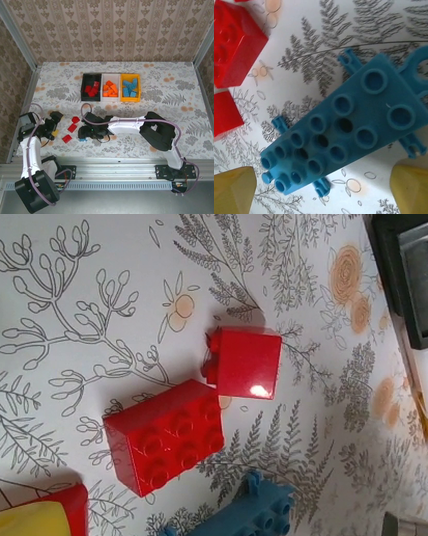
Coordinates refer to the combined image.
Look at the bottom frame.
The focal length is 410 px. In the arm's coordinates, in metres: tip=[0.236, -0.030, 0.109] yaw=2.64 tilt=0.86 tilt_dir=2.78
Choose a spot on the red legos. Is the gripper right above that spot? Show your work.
Red legos: pixel (165, 434)
Going straight down, the gripper lands at: (72, 405)
Offset right in the picture: about 0.027 m
Offset up in the picture: about -0.017 m
Picture right, in the arm's axes = (cos(yaw), sin(yaw)) = (cos(2.64), sin(2.64)) = (-0.877, 0.481)
Picture up, in the arm's axes = (-sin(yaw), cos(yaw)) = (-0.481, -0.877)
Move = offset right * picture right + offset up * picture up = 0.027 * (-0.877, 0.481) + (-0.017) * (-0.481, -0.877) = (-0.016, 0.028) m
New position = tip + move = (0.236, -0.030) + (-0.016, 0.028) = (0.220, -0.002) m
Length of the move = sqrt((-0.016)^2 + 0.028^2) = 0.032 m
Lined up (within 0.02 m)? 0.032 >= 0.02, so no
